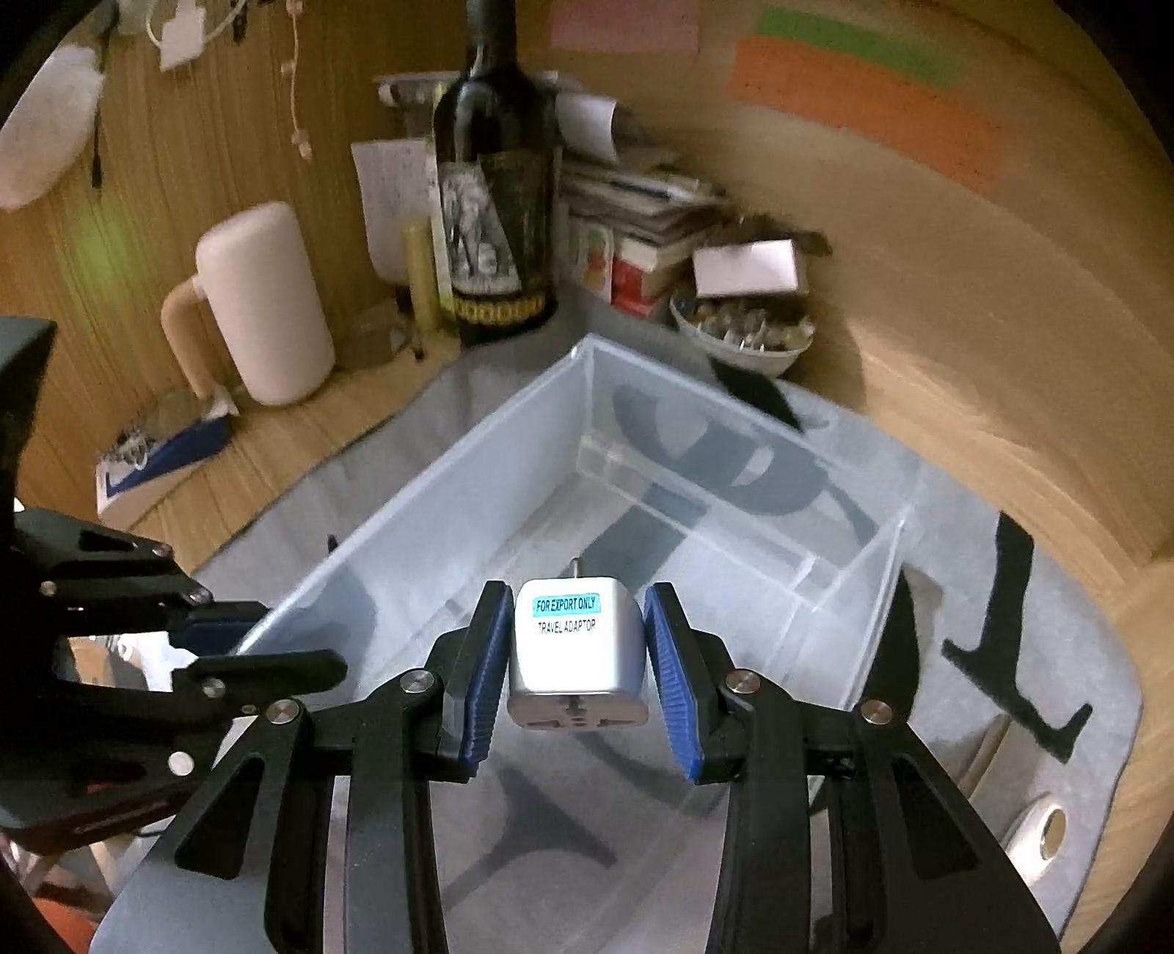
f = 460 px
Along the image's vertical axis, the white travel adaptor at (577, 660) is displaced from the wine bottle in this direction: down.
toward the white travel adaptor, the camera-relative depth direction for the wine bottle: closer
